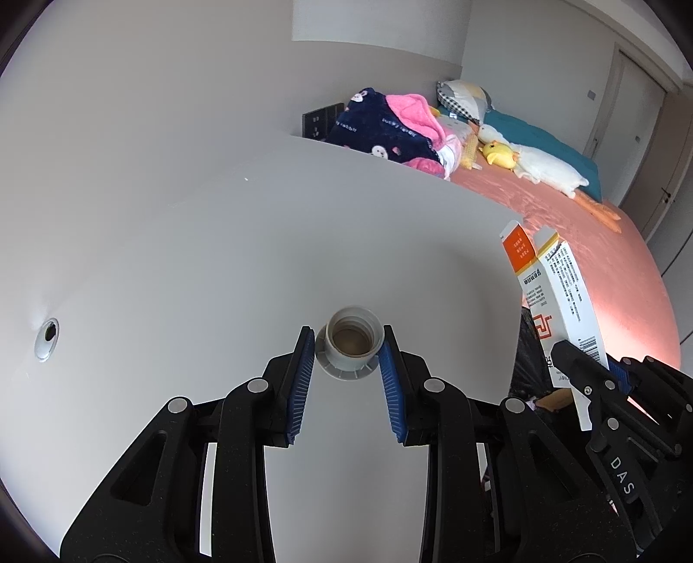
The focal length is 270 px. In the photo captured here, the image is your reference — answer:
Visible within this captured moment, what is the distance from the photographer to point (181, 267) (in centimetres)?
26.1

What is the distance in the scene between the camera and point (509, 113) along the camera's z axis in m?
2.02

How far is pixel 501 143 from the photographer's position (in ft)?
3.93

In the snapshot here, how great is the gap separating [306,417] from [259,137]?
484 mm

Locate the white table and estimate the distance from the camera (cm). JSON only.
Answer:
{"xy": [217, 260], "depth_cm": 27.1}

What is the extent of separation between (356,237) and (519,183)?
4.147 ft

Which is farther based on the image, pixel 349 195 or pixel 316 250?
pixel 349 195

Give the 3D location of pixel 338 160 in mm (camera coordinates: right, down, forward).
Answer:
(-17, -203, 442)

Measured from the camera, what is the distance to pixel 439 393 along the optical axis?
7.2 centimetres

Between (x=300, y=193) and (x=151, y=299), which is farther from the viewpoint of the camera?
(x=300, y=193)

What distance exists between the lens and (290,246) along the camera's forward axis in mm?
291

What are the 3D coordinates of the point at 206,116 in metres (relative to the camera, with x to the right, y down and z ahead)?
(-0.221, -0.248, 0.322)

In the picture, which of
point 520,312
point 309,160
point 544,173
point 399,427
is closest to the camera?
point 399,427

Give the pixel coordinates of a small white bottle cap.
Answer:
(352, 347)

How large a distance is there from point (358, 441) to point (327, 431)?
0.96 inches

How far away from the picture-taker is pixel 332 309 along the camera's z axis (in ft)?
0.80

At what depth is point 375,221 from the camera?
332 mm

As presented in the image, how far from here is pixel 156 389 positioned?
17.1 cm

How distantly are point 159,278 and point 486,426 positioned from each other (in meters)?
0.32
